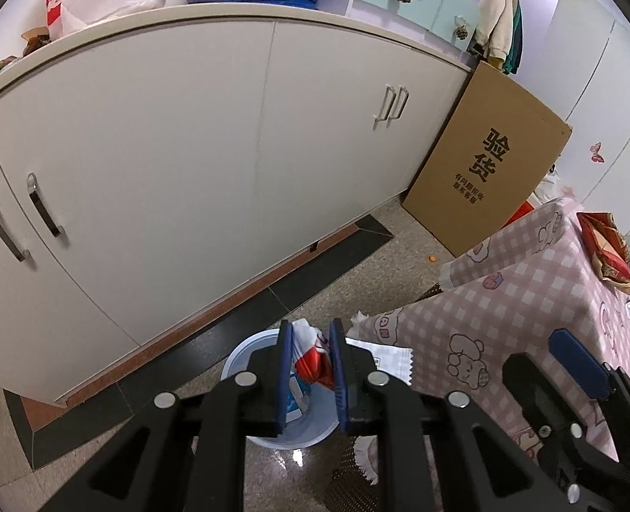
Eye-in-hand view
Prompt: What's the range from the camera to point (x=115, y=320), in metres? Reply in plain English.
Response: Along the camera's viewing axis, point (x=115, y=320) is 0.441 m out.

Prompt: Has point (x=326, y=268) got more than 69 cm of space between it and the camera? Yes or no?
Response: yes

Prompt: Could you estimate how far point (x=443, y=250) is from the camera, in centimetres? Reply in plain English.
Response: Point (x=443, y=250) is at a depth of 117.4 cm.

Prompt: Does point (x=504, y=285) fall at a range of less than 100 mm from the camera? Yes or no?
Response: no

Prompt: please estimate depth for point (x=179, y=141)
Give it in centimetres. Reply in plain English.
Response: From the lens, point (x=179, y=141) is about 30.2 cm away.

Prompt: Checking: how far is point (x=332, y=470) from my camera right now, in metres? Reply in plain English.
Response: The distance from the camera to point (x=332, y=470) is 0.562 m.

